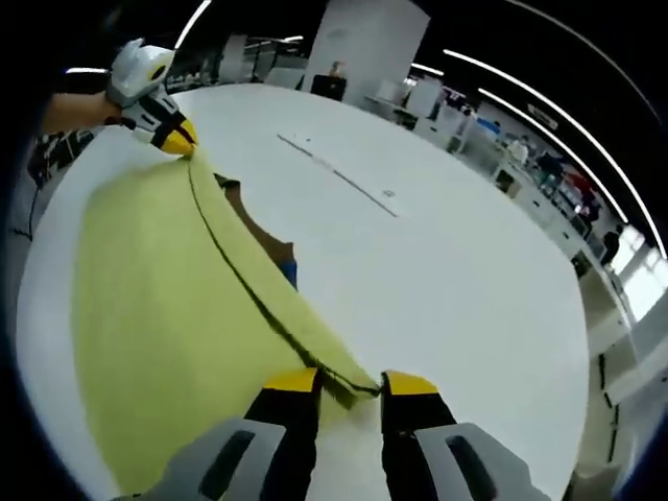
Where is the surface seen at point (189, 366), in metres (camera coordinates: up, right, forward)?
(-0.058, -0.093, 0.097)

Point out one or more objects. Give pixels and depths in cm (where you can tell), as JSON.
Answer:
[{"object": "garment", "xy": [157, 313]}, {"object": "template", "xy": [266, 245], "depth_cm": 17.2}]

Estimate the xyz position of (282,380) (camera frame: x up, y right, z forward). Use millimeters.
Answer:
(-50, -29, 87)

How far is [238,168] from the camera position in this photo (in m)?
0.251

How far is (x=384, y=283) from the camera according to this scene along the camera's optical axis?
187mm

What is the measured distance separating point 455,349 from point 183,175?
348mm

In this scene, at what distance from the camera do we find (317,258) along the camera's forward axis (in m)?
0.185

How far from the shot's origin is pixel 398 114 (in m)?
2.282

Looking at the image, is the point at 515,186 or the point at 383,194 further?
the point at 515,186

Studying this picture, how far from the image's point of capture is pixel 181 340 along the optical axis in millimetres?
104

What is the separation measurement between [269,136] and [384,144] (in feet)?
0.898

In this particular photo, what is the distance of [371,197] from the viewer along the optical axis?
0.903 ft

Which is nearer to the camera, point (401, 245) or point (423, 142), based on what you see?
point (401, 245)

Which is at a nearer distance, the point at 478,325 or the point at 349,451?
the point at 349,451

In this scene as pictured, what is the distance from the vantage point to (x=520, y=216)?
48.4cm

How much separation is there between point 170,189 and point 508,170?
2.275m

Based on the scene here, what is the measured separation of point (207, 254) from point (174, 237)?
0.042 metres

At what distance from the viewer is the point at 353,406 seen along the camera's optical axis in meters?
0.116
